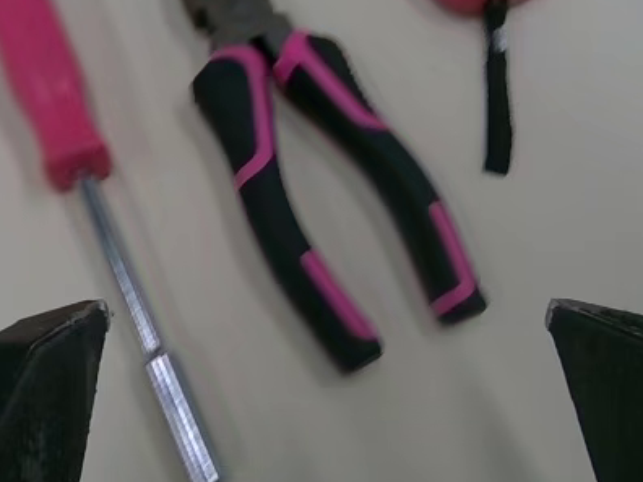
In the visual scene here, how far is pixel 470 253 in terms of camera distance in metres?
0.19

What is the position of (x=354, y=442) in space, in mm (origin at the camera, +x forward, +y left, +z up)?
(162, -8, -51)

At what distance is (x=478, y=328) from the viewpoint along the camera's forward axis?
7.13 inches

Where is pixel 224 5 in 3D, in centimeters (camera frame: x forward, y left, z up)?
(19.6, 3.0, 7.2)

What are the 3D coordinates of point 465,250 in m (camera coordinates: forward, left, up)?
(0.173, -0.038, -0.003)

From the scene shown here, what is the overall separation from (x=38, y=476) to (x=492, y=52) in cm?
20.1

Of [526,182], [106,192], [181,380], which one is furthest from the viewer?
[526,182]

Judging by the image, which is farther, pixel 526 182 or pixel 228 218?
pixel 526 182

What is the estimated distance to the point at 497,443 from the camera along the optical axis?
0.17 m

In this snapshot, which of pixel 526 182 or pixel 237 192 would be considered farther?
pixel 526 182

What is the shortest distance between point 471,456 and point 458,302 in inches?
1.57

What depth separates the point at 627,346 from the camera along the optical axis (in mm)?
84

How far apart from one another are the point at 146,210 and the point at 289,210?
4.1cm

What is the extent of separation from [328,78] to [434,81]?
0.160ft

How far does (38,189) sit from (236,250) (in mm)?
58

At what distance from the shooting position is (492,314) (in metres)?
0.18

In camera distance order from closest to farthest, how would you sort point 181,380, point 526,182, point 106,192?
point 181,380 → point 106,192 → point 526,182

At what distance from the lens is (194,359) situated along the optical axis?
163mm

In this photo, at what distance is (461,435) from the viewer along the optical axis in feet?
0.55

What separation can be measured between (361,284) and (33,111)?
0.331ft

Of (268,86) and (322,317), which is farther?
(268,86)

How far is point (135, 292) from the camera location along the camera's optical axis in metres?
0.16

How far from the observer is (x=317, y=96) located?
18.7 cm
